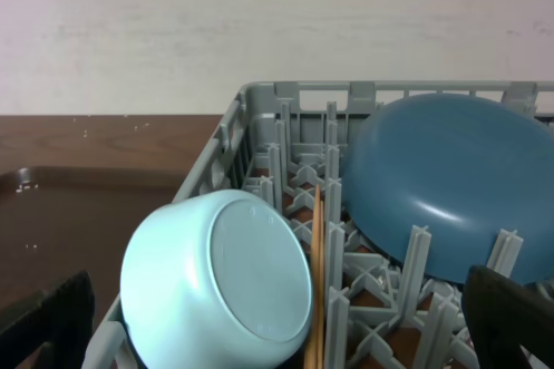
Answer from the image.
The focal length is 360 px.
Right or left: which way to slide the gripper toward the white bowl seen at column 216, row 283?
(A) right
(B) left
B
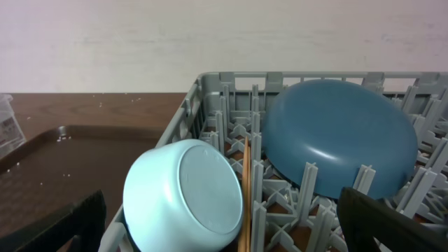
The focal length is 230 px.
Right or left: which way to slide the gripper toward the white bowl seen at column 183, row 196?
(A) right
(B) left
B
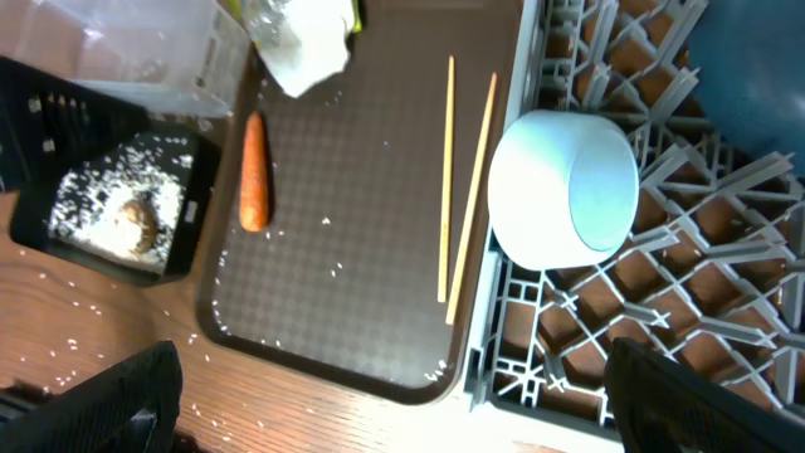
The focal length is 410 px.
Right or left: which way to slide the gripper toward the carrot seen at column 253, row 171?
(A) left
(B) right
A
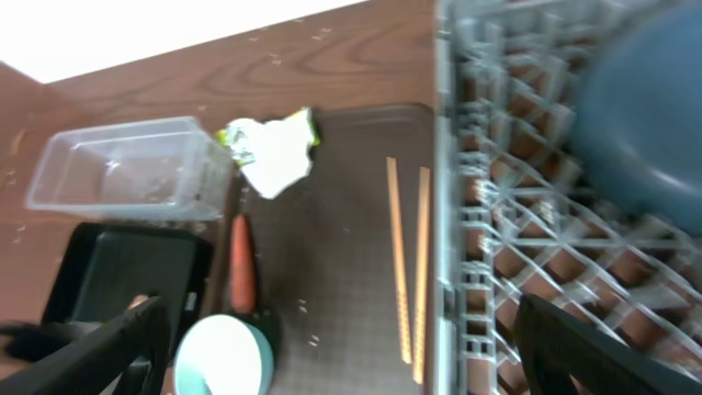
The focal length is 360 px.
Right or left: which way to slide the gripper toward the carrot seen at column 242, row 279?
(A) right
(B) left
B
